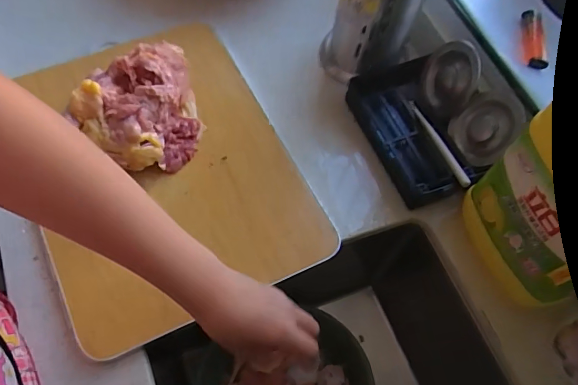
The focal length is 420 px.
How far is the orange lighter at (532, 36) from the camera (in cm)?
49.6
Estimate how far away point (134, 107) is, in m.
0.448
